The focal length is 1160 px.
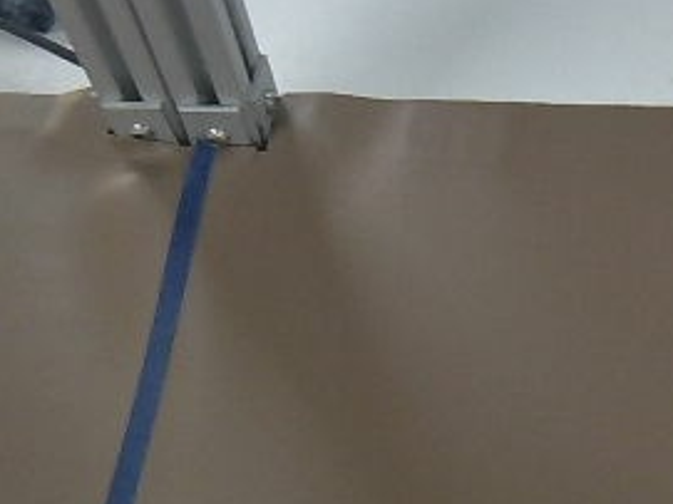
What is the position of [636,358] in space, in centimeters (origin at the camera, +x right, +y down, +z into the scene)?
(10.6, 3.7, 39.8)

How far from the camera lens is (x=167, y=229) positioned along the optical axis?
0.465 metres

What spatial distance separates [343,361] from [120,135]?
147 mm

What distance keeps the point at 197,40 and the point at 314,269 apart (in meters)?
0.093

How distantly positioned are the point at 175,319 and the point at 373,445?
95 millimetres

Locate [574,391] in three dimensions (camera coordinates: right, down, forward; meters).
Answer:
(0.083, 0.048, 0.396)

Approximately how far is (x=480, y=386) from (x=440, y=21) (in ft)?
0.876

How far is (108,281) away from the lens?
45.7 cm

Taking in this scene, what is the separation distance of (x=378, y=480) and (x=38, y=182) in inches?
7.85

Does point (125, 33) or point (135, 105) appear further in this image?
point (135, 105)

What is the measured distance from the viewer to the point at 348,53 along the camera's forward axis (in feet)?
2.004

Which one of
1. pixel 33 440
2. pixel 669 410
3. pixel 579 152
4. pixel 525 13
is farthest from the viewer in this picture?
pixel 525 13

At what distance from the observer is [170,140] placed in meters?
0.483

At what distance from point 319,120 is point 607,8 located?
199 millimetres

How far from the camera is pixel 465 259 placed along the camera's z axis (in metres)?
0.435

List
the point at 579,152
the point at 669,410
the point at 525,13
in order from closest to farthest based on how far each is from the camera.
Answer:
the point at 669,410 < the point at 579,152 < the point at 525,13

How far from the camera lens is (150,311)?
1.462 ft

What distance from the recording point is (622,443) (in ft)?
1.252

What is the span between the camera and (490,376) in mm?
405

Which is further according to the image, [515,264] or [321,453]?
[515,264]

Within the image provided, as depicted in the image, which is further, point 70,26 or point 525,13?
point 525,13

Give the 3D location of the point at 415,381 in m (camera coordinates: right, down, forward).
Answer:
(0.028, 0.046, 0.409)

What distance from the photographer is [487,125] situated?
0.469 metres
